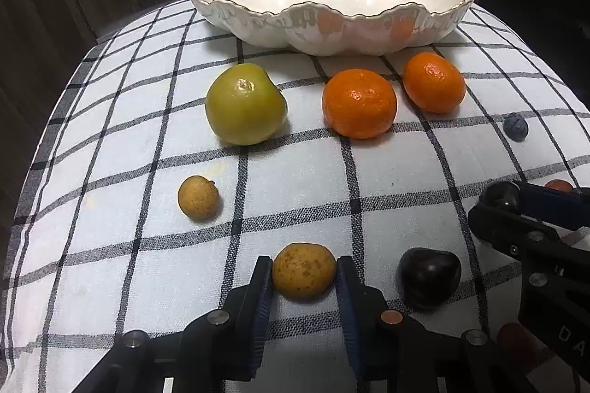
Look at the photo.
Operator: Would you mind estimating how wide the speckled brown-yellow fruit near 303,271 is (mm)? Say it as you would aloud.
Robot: Twenty-five millimetres.
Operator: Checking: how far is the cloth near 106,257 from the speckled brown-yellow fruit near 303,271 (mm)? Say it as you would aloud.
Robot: One hundred seventeen millimetres.
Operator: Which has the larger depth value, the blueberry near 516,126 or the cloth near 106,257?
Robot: The blueberry.
